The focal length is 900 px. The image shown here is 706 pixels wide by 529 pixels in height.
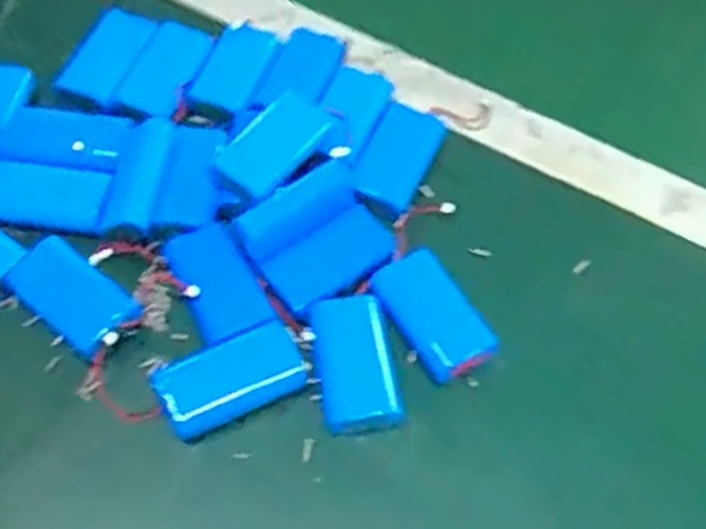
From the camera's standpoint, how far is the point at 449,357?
1.460ft

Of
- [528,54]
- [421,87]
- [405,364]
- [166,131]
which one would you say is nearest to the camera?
[405,364]

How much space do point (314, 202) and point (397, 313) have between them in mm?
76

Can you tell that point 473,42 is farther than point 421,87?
Yes

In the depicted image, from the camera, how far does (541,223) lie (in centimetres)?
49.8

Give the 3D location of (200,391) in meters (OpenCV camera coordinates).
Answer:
(-0.073, 0.060, 0.427)

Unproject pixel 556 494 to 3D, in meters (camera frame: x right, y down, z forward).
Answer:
(0.103, 0.116, 0.449)

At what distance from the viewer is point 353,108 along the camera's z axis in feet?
1.718

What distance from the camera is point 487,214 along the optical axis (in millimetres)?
498

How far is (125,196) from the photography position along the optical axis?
1.571 feet

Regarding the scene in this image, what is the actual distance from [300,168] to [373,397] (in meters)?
0.136

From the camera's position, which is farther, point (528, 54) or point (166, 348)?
point (528, 54)

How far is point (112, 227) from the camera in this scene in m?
0.471

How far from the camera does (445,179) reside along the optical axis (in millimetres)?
507

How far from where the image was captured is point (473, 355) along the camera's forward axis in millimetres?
447

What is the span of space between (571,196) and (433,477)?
0.178 m

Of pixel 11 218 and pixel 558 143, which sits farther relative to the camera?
pixel 558 143

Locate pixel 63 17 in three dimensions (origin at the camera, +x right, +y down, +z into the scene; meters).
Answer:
(-0.190, -0.162, 0.600)

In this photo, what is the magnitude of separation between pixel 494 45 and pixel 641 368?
0.559 metres

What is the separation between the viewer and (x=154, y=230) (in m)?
0.475

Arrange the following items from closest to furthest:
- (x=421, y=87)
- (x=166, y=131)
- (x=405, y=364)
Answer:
(x=405, y=364) → (x=166, y=131) → (x=421, y=87)

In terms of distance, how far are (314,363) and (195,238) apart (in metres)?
0.095

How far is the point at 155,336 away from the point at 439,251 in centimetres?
15.4
